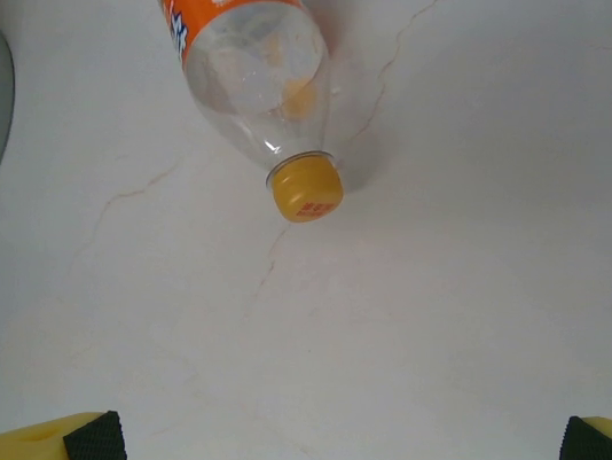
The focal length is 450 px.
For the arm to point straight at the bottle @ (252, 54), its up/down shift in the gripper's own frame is 7.0 centimeters up.
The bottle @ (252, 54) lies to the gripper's left.
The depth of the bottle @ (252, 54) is 19.5 centimeters.
